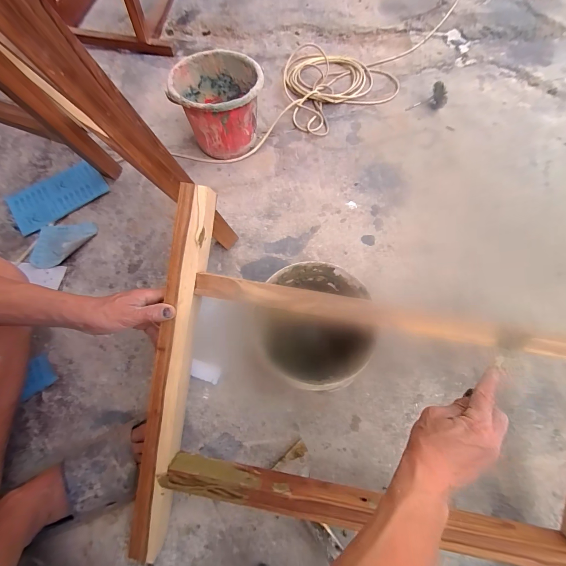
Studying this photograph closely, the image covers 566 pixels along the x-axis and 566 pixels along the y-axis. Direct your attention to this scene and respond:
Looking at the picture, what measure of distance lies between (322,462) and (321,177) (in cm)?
66.4

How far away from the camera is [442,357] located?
0.559 metres

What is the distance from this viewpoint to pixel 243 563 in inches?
16.99

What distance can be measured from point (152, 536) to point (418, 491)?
0.407 metres

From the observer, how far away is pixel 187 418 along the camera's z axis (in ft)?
1.664

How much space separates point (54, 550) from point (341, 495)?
0.466 meters

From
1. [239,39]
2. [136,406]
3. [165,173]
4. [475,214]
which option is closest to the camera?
[165,173]

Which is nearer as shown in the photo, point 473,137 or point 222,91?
point 222,91

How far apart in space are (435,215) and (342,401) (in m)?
0.533

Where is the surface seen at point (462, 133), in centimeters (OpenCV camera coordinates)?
(56.2, -46.7, 85.4)

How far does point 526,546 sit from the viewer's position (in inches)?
14.86

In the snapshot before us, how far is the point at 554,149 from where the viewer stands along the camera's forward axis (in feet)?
2.749

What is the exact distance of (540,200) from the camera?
0.757m

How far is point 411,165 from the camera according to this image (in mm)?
795

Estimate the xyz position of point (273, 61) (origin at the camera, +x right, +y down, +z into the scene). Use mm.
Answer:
(-33, -796, 980)

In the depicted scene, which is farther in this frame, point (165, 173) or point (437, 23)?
point (437, 23)

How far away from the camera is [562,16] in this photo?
122.0 cm

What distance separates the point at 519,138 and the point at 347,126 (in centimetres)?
54.2

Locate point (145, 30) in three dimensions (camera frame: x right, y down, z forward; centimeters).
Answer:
(-50.7, -93.5, 101.0)

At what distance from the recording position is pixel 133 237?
0.673 metres

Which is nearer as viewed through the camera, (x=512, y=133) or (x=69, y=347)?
(x=69, y=347)

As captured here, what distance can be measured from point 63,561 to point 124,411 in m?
0.219

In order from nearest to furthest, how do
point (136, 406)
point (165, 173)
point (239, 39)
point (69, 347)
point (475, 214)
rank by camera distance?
point (165, 173) < point (136, 406) < point (69, 347) < point (475, 214) < point (239, 39)
